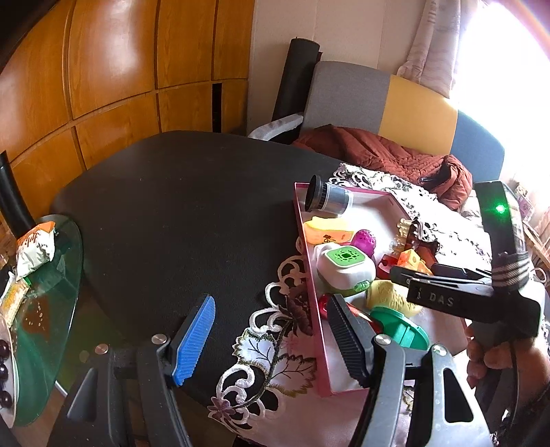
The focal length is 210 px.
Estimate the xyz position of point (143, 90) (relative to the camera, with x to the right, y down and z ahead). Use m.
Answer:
(-0.503, -0.591, 0.565)

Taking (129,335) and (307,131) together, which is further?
(307,131)

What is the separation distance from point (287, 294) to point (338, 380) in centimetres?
10.5

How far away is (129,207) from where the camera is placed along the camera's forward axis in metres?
0.313

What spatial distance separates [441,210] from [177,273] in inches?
22.09

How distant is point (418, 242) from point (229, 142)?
0.521 metres

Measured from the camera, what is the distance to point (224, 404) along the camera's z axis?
0.139 meters

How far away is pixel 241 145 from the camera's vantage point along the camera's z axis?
52.2 cm

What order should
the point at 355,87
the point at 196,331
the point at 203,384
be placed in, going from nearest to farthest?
the point at 196,331
the point at 203,384
the point at 355,87

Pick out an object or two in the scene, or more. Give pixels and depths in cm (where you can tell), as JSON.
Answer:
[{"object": "brown jacket", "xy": [378, 154], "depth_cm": 64.5}, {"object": "glass side table", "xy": [45, 275]}, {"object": "tray", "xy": [310, 259]}]

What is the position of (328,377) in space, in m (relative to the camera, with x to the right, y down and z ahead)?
(0.044, 0.103, 0.130)

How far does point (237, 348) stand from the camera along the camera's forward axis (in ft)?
0.568

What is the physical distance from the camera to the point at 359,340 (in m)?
0.074

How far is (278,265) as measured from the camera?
24.9 cm

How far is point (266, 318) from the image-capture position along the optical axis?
0.198m

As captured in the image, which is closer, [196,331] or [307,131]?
[196,331]

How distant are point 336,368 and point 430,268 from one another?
188 mm

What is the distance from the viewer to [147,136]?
70.8cm
